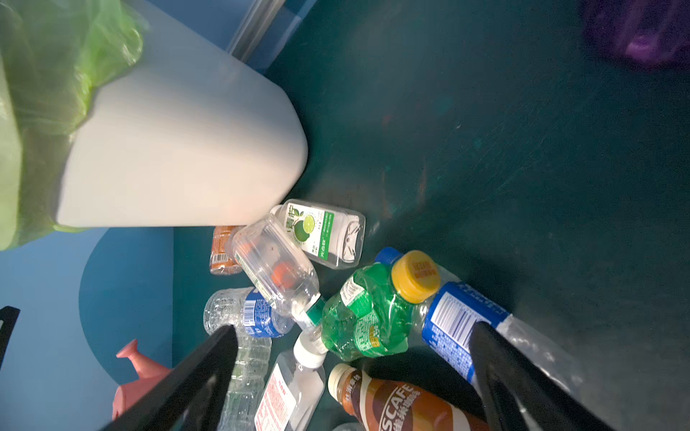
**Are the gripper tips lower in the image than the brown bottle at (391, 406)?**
Nope.

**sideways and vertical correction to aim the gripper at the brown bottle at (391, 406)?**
Right 38 mm / down 145 mm.

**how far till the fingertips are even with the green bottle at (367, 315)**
85 mm.

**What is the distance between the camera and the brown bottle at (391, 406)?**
199 mm.

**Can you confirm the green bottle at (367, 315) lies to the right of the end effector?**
Yep.

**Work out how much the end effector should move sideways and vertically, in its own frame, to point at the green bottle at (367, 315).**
Right 20 mm / down 93 mm.

